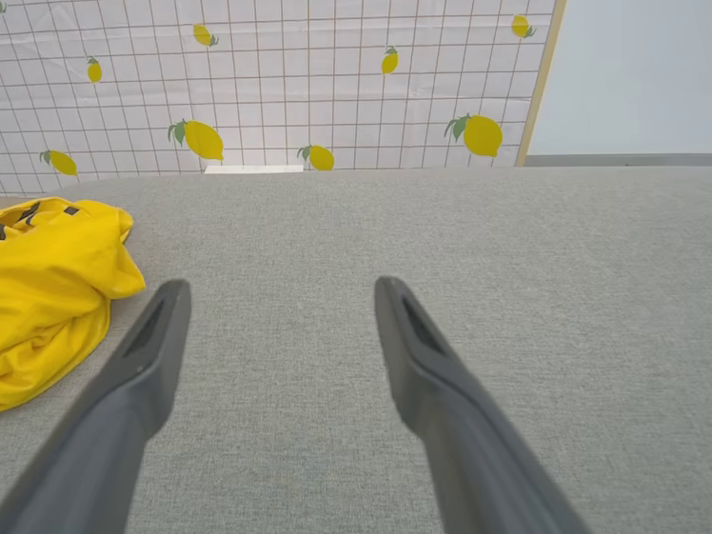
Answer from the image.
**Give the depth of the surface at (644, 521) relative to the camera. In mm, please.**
Depth: 229 mm.

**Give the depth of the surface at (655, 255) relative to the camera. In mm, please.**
Depth: 382 mm.

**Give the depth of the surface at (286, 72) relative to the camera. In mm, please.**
Depth: 883 mm.

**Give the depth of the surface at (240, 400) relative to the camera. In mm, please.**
Depth: 251 mm.

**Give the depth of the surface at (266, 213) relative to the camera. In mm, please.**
Depth: 407 mm.

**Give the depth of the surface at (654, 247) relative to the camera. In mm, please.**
Depth: 390 mm.

